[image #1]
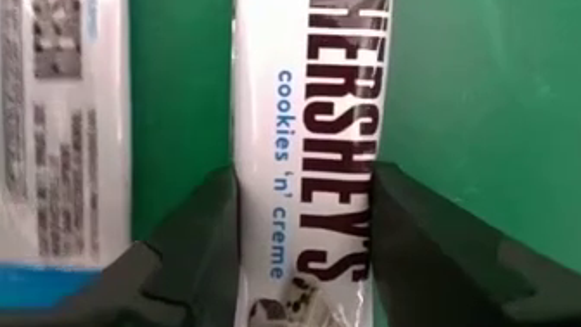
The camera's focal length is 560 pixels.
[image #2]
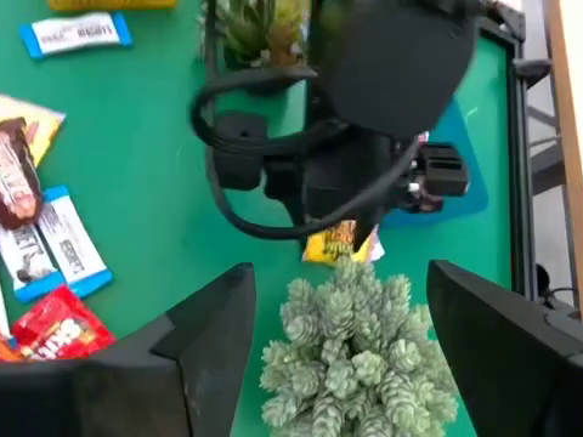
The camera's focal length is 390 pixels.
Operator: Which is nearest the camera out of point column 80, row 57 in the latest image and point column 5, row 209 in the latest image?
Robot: I'd say point column 5, row 209 in the latest image.
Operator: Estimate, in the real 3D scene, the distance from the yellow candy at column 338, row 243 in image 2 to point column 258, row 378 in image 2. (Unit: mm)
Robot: approx 144 millimeters
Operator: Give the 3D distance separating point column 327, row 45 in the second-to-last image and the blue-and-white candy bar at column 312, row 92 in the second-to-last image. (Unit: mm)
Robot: About 9 millimeters apart.
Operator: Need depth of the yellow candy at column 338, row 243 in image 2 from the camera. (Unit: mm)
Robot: Maybe 387 millimeters.
